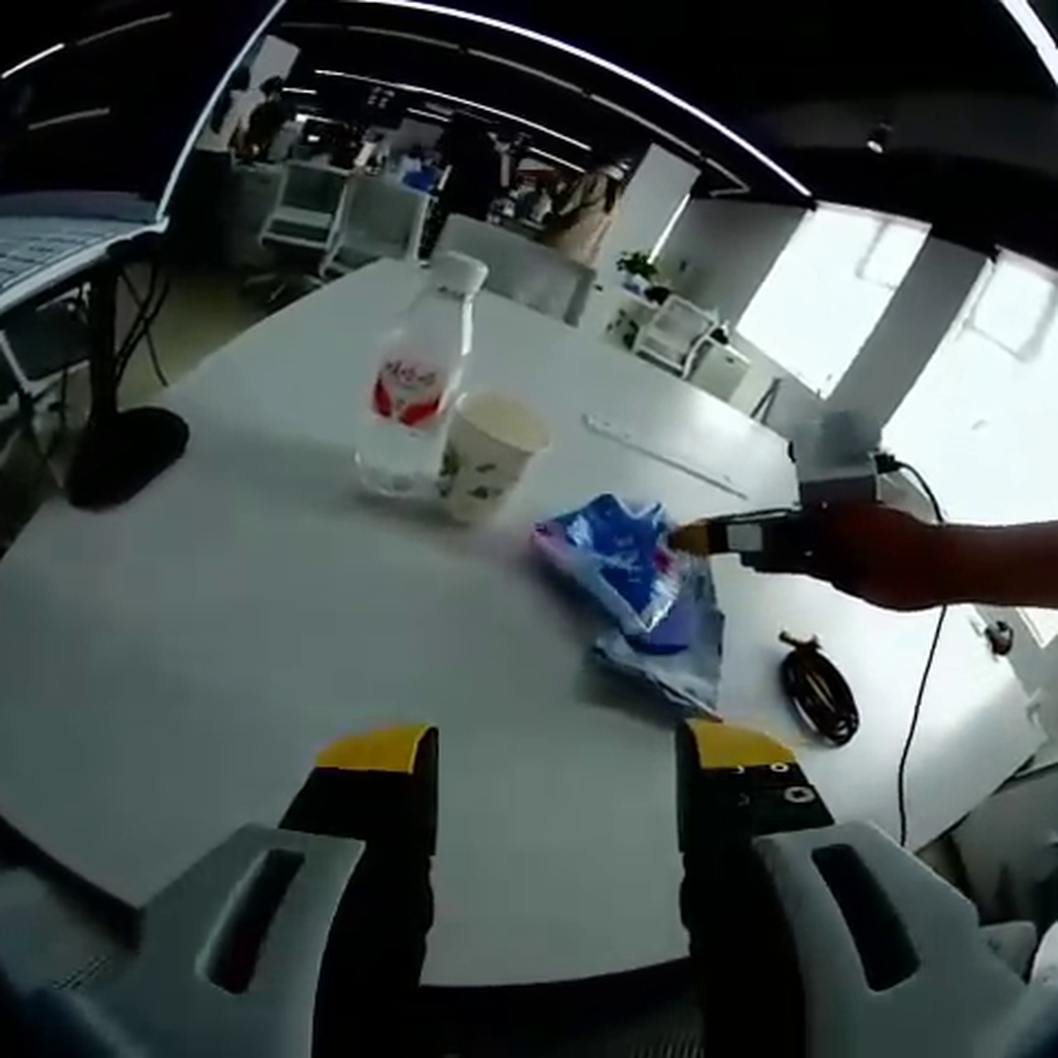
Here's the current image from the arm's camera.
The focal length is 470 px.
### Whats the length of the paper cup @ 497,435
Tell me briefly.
9.1 centimetres, roughly.

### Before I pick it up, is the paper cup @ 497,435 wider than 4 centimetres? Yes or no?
yes

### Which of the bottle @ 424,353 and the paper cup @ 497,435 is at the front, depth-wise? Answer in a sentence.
It's the bottle.

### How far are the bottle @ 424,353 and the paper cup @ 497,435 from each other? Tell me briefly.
Best guess: 8.2 centimetres.

